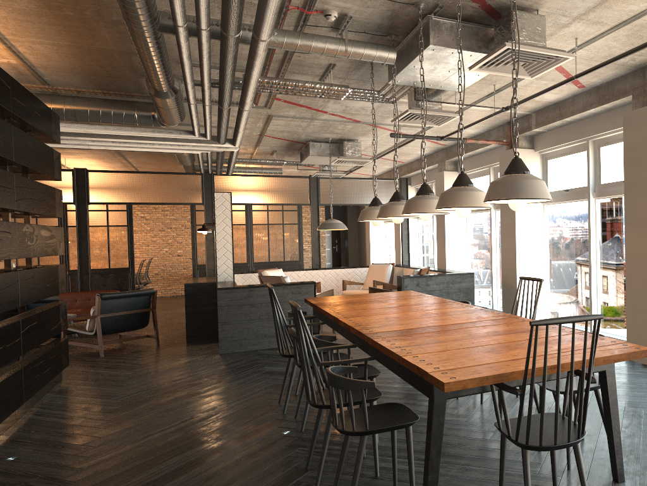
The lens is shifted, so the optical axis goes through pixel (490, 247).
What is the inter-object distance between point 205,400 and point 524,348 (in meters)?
3.37

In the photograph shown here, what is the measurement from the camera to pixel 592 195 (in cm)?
696

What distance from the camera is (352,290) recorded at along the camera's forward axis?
31.9 ft

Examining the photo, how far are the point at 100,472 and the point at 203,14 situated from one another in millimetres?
2824

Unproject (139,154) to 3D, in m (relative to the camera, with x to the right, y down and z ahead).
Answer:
(-6.64, -1.78, 9.96)

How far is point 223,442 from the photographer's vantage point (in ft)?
11.9

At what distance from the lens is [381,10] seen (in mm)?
3962

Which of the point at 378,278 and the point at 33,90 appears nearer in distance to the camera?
the point at 33,90

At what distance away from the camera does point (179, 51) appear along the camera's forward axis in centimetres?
370

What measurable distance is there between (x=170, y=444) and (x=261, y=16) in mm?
2900

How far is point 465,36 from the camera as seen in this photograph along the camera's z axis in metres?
4.20

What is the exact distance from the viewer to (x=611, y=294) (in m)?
6.76

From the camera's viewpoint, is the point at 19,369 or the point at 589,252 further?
the point at 589,252

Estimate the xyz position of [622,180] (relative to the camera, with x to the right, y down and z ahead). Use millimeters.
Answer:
(1644, -851, 6564)

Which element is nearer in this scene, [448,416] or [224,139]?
[448,416]

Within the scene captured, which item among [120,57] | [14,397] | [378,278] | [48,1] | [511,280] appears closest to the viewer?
[48,1]

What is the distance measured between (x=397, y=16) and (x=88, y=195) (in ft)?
27.0

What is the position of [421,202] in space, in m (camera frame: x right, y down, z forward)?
(-0.49, -0.33, 3.76)

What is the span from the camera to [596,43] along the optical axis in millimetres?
4775

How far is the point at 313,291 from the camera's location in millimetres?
7035

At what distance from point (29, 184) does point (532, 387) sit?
4.85 meters

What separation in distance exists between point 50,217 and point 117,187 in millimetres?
4819

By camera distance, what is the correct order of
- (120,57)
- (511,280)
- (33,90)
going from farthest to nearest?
(511,280) > (33,90) > (120,57)
